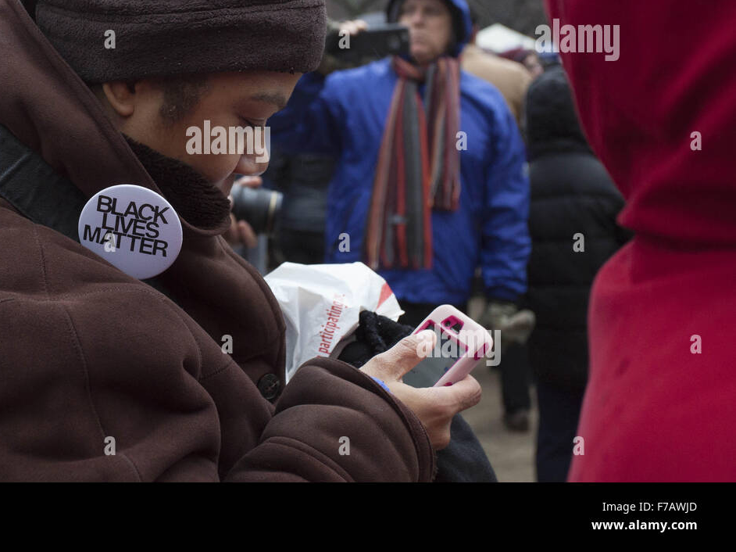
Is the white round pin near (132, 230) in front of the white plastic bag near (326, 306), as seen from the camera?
Yep.
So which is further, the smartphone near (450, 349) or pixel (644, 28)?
The smartphone near (450, 349) is deeper.
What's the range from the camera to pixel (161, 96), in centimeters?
Somewhere near 139 centimeters.
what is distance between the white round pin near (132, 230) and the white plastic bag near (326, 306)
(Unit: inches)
Looks like 11 inches.
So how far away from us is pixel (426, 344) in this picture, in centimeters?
Estimated at 145 centimeters.
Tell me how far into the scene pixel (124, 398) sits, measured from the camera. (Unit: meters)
Estimated at 1.28 meters.
